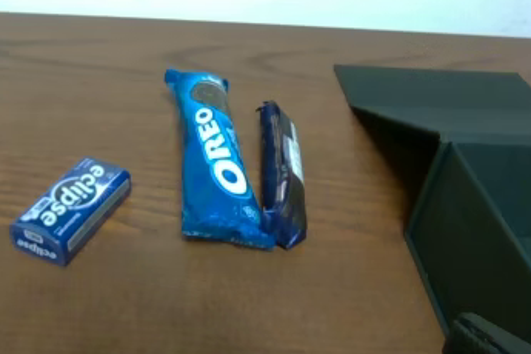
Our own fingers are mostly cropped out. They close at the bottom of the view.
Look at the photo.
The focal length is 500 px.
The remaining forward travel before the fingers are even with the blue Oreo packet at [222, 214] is 18.5 centimeters.
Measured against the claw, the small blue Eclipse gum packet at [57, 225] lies left.
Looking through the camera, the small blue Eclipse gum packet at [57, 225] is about 29.5 centimeters away.
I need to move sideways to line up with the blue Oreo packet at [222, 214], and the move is 0.7 centimeters to the right.
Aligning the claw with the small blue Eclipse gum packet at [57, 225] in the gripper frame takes 9.0 centimeters to the left and 9.1 centimeters down.
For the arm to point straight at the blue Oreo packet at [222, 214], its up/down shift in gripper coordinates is 8.8 centimeters down.
